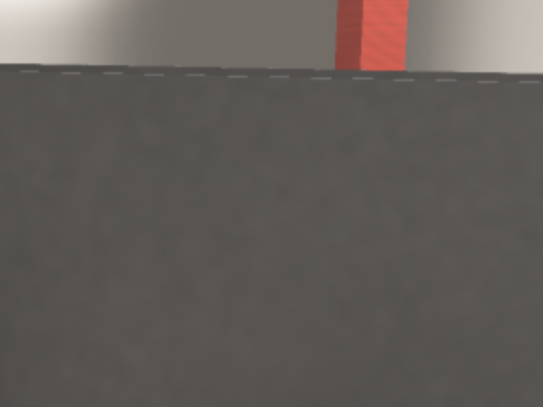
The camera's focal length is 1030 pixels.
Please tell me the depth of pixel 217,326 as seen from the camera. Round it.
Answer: 31 centimeters
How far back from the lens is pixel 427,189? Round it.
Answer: 30 centimeters
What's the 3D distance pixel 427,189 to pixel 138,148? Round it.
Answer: 9 centimeters
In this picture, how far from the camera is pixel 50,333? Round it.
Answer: 32 centimeters
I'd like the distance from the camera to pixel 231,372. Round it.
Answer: 31 centimeters
